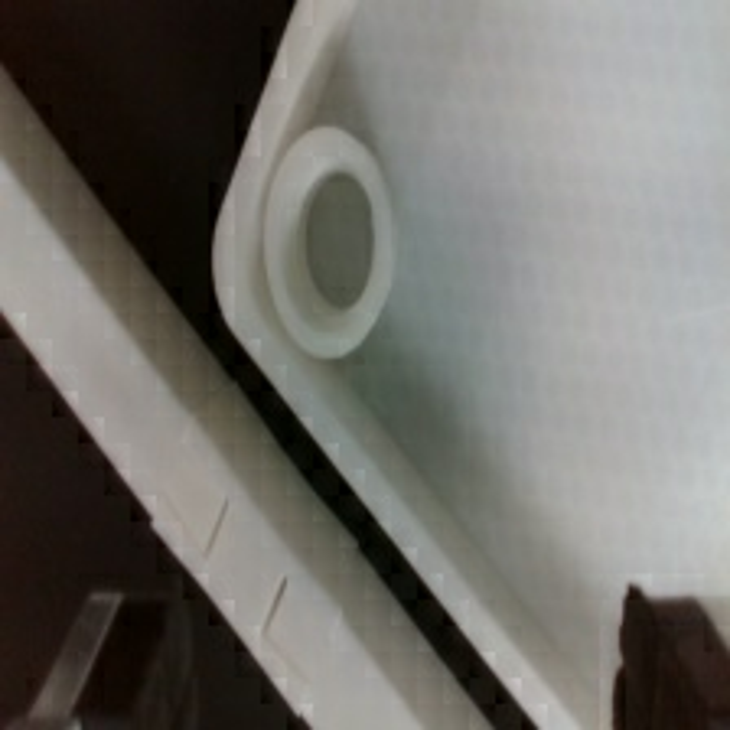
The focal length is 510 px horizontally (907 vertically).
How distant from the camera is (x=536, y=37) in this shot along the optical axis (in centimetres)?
14.6

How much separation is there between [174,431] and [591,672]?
5.13 inches

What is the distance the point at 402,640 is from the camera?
0.514 feet

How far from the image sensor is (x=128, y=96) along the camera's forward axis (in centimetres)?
16.4

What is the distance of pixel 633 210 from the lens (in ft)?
0.48

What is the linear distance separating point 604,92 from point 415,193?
0.06 meters

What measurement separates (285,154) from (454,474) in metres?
0.07

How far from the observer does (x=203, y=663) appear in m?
0.18

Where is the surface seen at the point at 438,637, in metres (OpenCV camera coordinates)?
(0.022, 0.050, 0.166)

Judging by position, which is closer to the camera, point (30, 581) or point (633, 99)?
point (633, 99)

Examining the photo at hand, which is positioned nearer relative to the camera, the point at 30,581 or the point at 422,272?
the point at 422,272

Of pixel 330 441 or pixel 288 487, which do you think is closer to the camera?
pixel 330 441

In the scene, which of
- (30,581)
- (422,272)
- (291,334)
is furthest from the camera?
(30,581)

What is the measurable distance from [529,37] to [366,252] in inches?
2.27

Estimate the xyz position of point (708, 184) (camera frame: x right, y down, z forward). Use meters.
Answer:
(0.094, -0.027, 0.144)

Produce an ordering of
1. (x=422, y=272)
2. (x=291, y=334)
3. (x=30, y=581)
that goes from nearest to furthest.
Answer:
(x=291, y=334)
(x=422, y=272)
(x=30, y=581)

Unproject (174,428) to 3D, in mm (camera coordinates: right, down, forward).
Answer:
(-54, 11, 142)

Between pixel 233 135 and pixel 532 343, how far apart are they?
9.9 cm

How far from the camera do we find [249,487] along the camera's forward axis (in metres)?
0.14

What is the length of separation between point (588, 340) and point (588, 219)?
0.065 feet

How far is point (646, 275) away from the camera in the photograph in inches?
5.82

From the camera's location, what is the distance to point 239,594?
14.2 cm

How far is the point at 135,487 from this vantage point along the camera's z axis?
0.471ft
